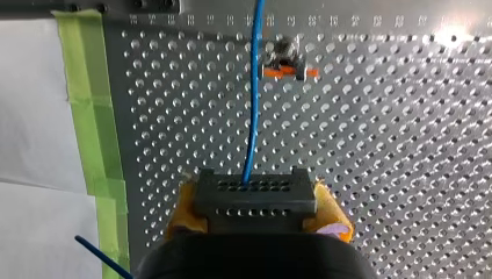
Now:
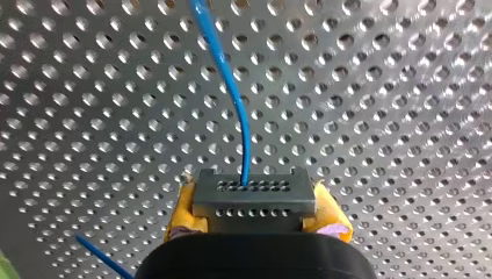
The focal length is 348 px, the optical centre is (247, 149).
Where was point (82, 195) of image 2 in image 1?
out of view
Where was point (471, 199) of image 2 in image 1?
out of view
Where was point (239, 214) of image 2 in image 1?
moved
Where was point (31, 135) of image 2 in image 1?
out of view
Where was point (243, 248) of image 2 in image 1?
on the gripper
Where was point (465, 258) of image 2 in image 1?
out of view
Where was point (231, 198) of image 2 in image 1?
moved
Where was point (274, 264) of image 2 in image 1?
on the gripper
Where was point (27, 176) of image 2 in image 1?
out of view
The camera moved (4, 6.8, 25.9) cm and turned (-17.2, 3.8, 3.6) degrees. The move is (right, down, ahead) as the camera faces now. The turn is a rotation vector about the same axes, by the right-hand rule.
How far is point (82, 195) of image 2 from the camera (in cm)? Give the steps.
Same point in image 1: out of view, so can't triangulate
Depth ≈ 29.1 cm
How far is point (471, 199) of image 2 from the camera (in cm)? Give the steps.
Same point in image 1: out of view, so can't triangulate
Depth ≈ 27.4 cm
